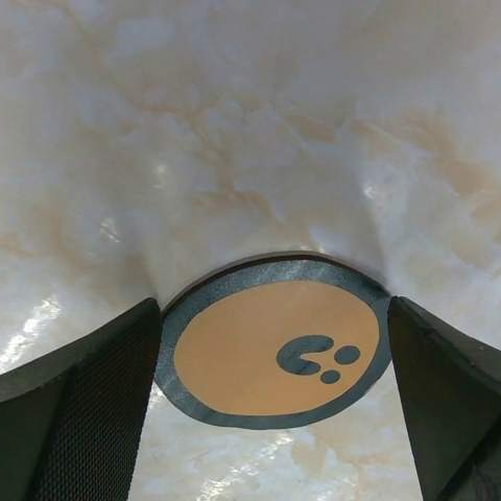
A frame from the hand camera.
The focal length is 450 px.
Tell the distance of the fingers tips to the orange black-rimmed coaster at x=275, y=350. I need it in cm. No need to be exact. Say it as you would aloud.
=> Two centimetres.
